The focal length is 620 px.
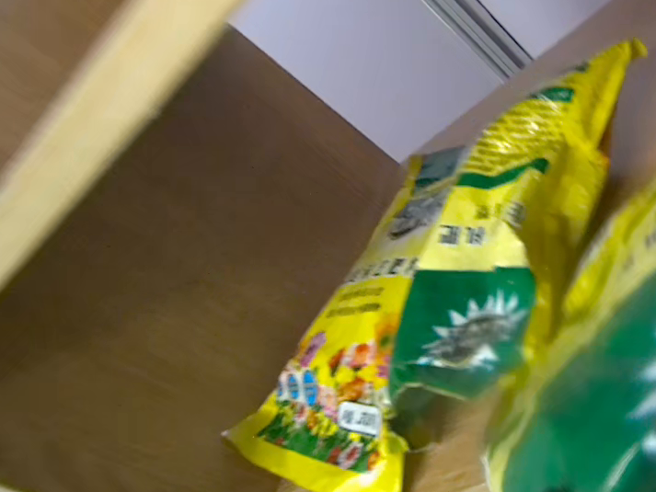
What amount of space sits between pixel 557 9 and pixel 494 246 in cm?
46.1

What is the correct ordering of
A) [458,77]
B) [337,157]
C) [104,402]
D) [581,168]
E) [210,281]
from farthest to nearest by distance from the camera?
1. [458,77]
2. [337,157]
3. [210,281]
4. [104,402]
5. [581,168]

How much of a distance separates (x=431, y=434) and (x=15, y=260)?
13.9 cm

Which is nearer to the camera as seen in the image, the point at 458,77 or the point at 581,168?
the point at 581,168

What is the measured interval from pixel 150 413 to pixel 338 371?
0.295 feet

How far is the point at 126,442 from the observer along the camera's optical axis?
0.30m

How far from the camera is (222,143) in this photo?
38.3cm

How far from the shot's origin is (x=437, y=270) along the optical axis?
199mm

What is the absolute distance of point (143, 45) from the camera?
0.13 metres

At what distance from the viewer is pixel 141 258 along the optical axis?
337mm

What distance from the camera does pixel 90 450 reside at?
0.974 ft

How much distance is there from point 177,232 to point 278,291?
57 mm

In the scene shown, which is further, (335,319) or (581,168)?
(335,319)

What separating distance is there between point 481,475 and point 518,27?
20.37 inches

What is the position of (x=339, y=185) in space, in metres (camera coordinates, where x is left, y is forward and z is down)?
(-0.010, 0.413, -0.036)

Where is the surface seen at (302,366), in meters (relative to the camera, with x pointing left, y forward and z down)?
(0.007, 0.299, 0.048)

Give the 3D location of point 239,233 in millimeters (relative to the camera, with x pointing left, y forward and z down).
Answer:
(42, 367, -8)

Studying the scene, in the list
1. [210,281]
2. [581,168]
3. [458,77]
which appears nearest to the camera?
[581,168]

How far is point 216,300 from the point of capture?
0.35 metres

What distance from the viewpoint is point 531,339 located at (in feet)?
0.55

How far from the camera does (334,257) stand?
15.35 inches

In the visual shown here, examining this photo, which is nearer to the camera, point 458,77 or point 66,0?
point 66,0
